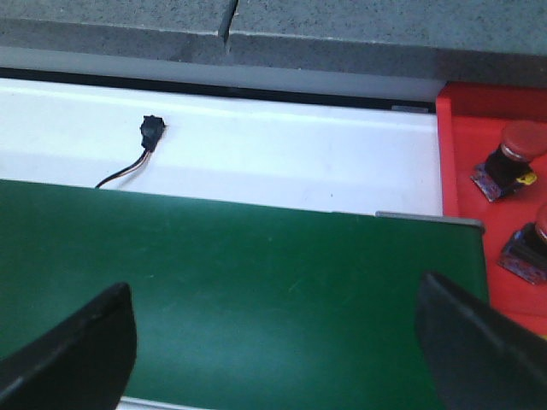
the red button at (525, 137) depth along approach from fingertips (centimeters): 24.1
the red tray at (473, 111) offset from the gripper tips along pointing direction (centimeters): 34.7
lateral correction for the red button at (525, 137): right
